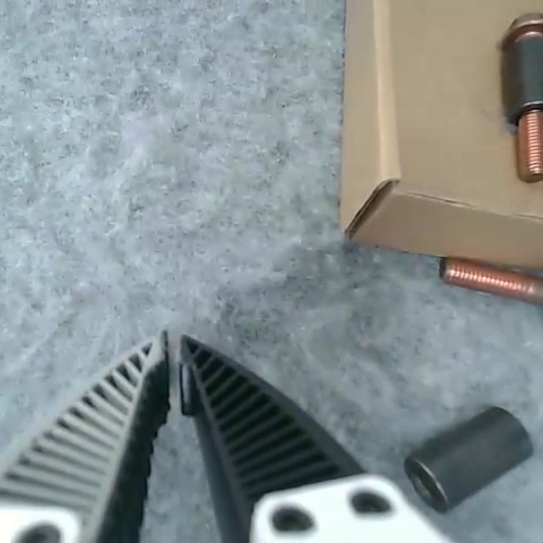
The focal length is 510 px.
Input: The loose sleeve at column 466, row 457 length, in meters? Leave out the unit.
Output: 0.036
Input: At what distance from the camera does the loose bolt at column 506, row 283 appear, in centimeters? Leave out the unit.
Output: 17.2
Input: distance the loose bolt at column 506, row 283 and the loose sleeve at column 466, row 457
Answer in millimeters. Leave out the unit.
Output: 62
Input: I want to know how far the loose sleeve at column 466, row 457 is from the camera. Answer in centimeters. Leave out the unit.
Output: 14.4
